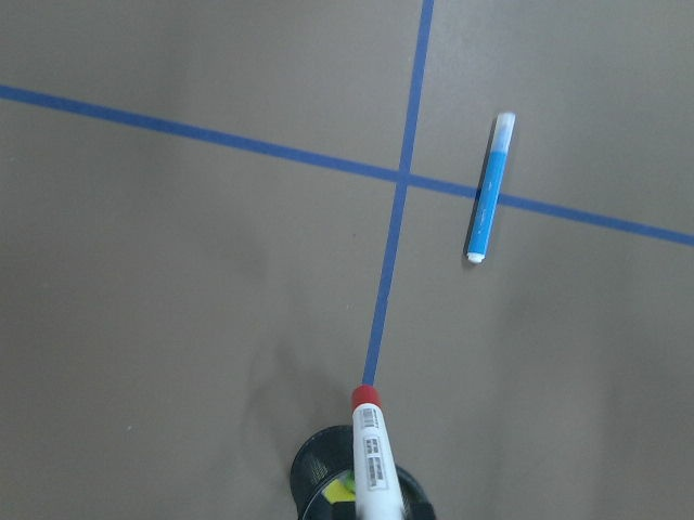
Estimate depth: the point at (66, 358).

381 millimetres

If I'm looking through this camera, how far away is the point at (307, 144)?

421 millimetres

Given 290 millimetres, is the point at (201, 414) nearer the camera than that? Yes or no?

no

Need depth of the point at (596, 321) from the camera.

466 millimetres

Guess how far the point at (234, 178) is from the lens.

409 millimetres

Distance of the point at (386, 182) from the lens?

433 millimetres

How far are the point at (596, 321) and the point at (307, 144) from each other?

309 millimetres

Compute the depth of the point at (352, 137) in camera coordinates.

429 millimetres

